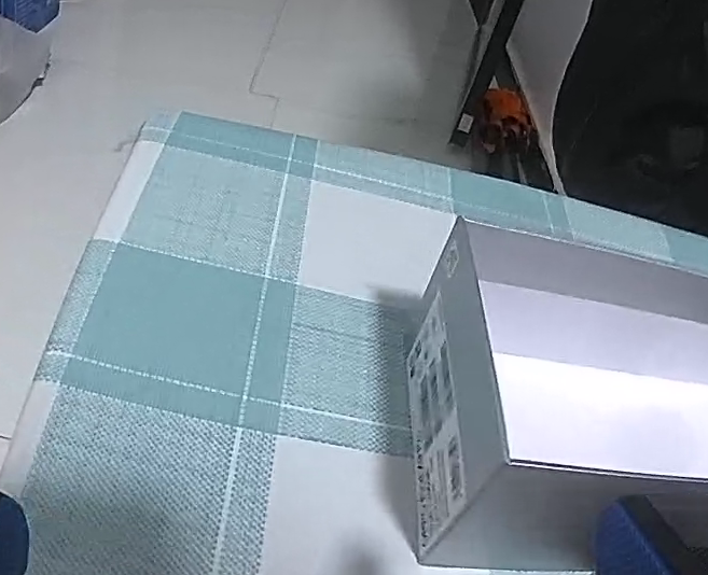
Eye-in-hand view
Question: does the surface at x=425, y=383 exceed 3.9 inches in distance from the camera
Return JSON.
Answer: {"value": true}

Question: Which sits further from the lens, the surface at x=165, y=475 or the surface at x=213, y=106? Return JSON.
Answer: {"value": "surface at x=213, y=106"}

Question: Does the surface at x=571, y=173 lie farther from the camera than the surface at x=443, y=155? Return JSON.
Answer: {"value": false}

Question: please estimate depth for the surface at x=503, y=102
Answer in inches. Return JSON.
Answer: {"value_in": 47.5}

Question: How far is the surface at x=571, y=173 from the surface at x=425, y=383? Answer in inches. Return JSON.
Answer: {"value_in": 19.5}

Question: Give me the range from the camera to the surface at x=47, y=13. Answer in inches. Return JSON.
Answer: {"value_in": 46.4}

